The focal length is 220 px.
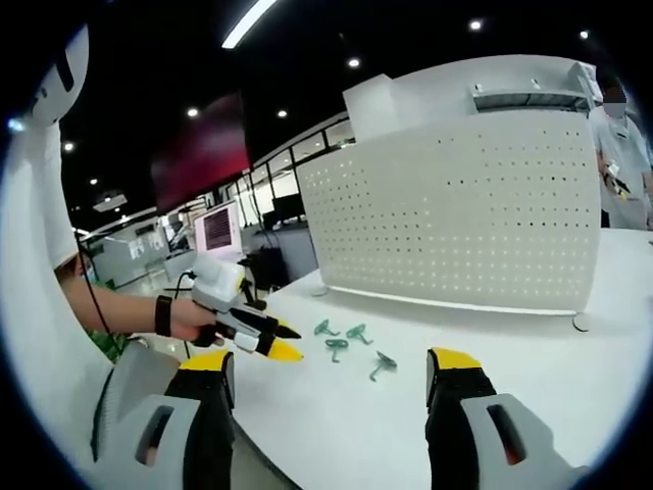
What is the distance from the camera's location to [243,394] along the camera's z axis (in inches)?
11.34

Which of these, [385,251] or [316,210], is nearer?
[385,251]

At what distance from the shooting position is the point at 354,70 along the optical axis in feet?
7.701

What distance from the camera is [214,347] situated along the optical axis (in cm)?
44.0

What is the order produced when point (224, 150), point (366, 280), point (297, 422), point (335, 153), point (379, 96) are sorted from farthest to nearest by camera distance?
point (379, 96)
point (224, 150)
point (366, 280)
point (335, 153)
point (297, 422)

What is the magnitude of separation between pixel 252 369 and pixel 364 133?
2962 mm

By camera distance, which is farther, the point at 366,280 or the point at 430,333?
the point at 366,280

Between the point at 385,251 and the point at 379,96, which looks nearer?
the point at 385,251

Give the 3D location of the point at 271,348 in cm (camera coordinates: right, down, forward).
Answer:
(-8.2, 13.6, 27.6)

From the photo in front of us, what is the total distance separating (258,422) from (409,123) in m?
3.077

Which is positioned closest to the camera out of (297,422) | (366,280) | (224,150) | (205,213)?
(297,422)

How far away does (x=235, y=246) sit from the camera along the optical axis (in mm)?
825

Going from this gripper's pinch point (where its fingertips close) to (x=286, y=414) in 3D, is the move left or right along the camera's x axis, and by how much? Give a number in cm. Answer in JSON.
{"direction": "left", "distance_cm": 7.4}

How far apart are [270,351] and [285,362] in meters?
0.111

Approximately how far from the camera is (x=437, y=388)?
0.069 metres

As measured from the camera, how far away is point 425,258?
41.4 cm

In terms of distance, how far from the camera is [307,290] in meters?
0.680

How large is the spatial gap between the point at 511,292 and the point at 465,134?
30.4 cm

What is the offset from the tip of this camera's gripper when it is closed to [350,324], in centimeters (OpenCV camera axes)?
(3.3, 9.9, 32.0)

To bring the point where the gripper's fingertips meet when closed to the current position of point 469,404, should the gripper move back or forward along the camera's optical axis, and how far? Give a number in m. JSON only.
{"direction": "back", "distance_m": 0.077}

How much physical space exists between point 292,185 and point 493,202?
500.1cm

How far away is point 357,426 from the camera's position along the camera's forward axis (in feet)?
0.679

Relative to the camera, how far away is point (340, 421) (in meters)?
0.221

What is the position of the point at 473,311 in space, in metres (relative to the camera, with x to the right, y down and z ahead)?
(0.294, 0.121, 0.358)

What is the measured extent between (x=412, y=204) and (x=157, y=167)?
1077 millimetres

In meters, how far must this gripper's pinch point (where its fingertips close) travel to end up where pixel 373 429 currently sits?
0.182

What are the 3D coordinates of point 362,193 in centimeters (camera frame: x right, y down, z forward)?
(7.3, -13.2, 46.5)
